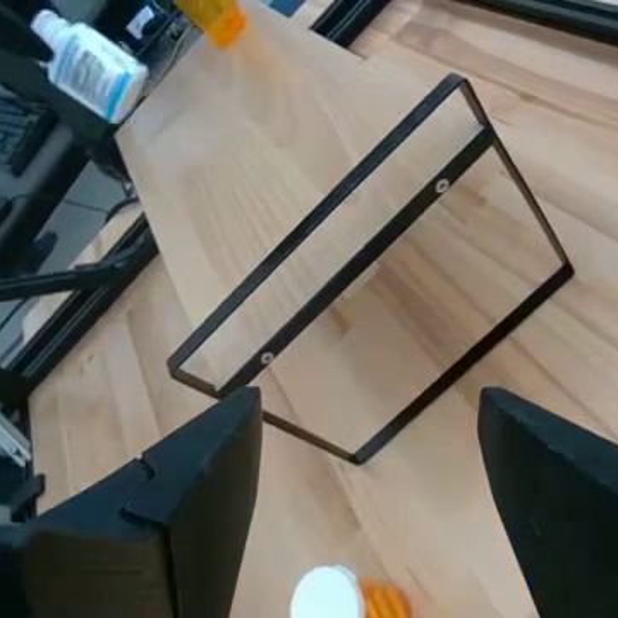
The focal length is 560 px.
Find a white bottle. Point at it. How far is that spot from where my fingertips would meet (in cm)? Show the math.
Where the fingertips would meet: pixel (377, 408), depth ≈ 10.9 cm
White bottle: pixel (93, 69), depth ≈ 44.0 cm
Forward = object depth - fingertip depth = 44.0 - 10.9 = 33.1 cm
Right of the fingertips ≈ -19.3 cm
Down from the fingertips ≈ -21.1 cm
Straight-line distance = √(forward² + right² + down²) = √(33.1² + (-19.3)² + (-21.1)²) = 43.7 cm
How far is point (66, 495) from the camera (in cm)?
60.9
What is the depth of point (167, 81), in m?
0.567
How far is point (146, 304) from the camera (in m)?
0.688
